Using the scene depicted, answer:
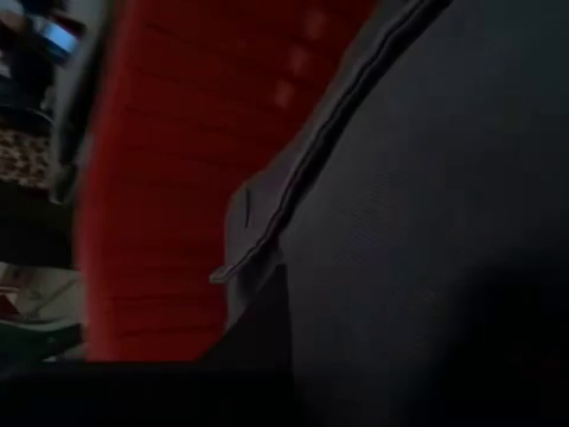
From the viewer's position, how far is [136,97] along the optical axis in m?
0.283

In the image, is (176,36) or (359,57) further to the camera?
(176,36)

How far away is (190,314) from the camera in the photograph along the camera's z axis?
0.281 m

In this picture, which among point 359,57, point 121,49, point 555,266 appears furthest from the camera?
point 121,49

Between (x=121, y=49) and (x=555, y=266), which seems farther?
(x=121, y=49)

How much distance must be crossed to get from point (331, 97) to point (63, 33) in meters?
0.965

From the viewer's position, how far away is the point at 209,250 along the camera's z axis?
34.4 cm

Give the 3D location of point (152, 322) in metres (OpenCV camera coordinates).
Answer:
(-0.093, 0.077, 0.268)

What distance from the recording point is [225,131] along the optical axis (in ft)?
1.076

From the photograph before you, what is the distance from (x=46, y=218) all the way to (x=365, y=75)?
1.817 ft

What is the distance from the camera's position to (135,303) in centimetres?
27.6

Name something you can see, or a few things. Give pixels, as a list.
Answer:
- cloth (465, 214)

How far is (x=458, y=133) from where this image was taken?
82 millimetres

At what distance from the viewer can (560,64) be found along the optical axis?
2.87 inches

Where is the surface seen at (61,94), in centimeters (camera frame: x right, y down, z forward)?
(-51.4, -27.3, 86.7)

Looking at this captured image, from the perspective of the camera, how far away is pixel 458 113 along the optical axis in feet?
0.272

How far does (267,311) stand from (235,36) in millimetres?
261

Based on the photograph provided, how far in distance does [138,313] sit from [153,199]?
4.27 inches
